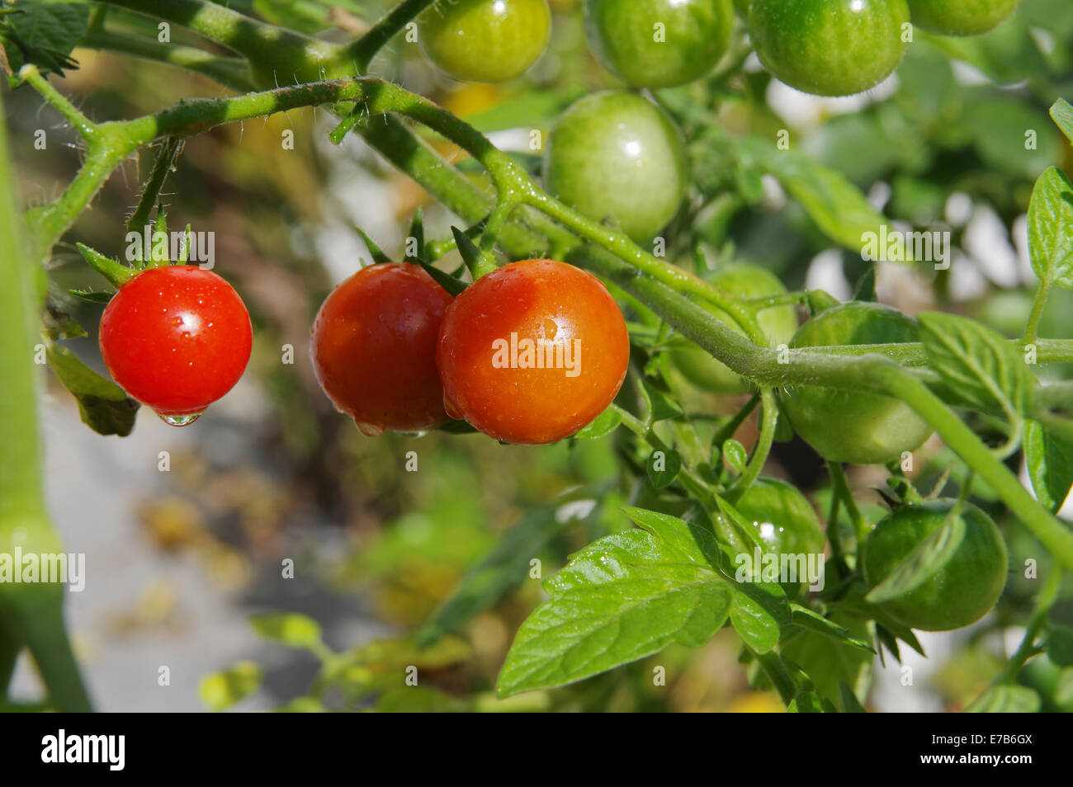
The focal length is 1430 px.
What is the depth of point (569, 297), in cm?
21.2
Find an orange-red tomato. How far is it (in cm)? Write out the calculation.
Location: (533, 351)
Opposite edges: (446, 397), (617, 307)
Size in pixels = sqrt((617 - 446)**2 + (397 - 307)**2) = 193 px
True size ~ 2.9 cm
Depth = focal length * true size / size in pixels = 1430 * 2.9 / 193 = 21.5 cm
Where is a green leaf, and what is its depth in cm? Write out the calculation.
Location: (621, 605)
Opposite edges: (498, 682), (717, 549)
Size in pixels = sqrt((717 - 498)**2 + (682 - 549)**2) = 256 px
True size ~ 3.7 cm
Depth = focal length * true size / size in pixels = 1430 * 3.7 / 256 = 20.7 cm
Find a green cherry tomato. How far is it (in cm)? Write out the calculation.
Location: (855, 408)
Opposite edges: (851, 301), (859, 462)
Size in pixels = sqrt((859 - 851)**2 + (462 - 301)**2) = 161 px
True size ~ 2.6 cm
Depth = focal length * true size / size in pixels = 1430 * 2.6 / 161 = 23.1 cm
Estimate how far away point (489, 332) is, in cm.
20.9
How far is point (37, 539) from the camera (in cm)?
14.5
